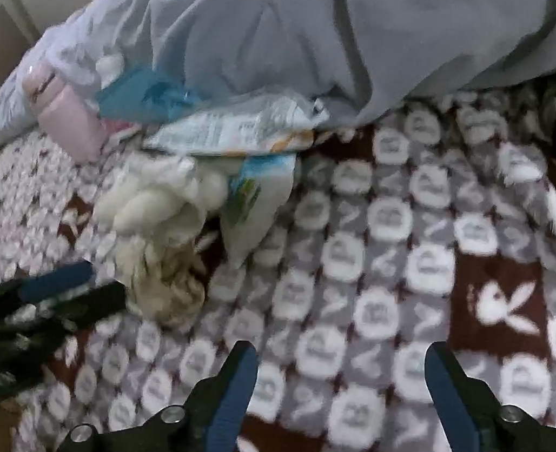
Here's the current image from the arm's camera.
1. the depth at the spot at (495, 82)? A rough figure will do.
174 millimeters
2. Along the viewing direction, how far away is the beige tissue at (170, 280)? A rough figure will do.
193 millimeters
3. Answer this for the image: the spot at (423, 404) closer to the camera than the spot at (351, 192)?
yes
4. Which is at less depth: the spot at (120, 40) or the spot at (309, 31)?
the spot at (309, 31)
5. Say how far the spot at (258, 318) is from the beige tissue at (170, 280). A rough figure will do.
59 millimeters
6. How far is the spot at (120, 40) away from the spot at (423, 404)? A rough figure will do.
440 millimeters
